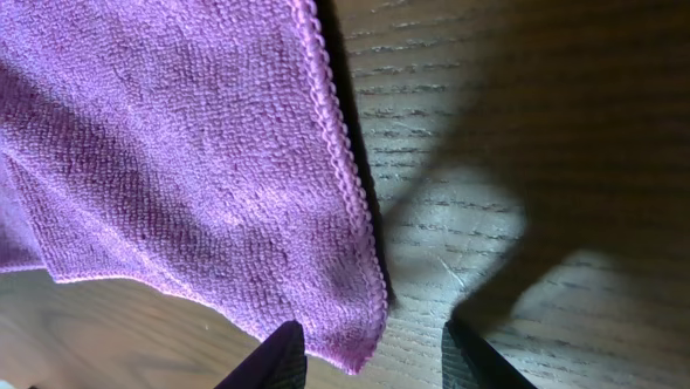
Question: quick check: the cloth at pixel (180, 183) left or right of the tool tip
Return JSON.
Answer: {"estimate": "left"}

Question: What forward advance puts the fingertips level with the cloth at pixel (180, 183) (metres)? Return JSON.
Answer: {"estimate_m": 0.028}

